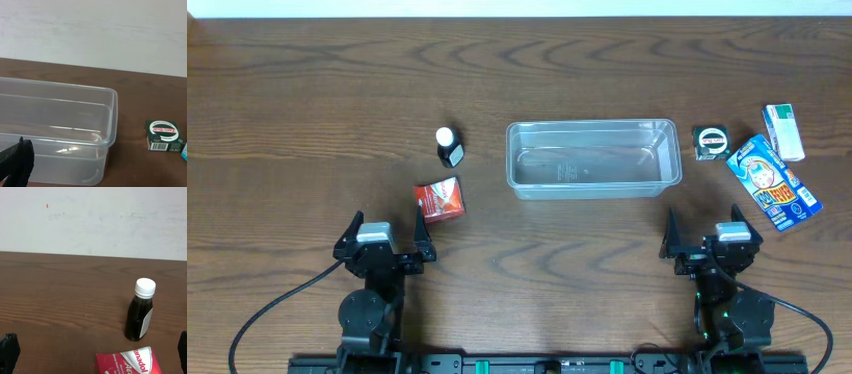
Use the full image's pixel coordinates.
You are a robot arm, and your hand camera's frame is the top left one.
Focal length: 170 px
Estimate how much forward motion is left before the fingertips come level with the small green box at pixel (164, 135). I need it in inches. About 7 in, forward only.
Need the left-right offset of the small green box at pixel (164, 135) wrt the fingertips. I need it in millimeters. About 87 mm to the right, I think.
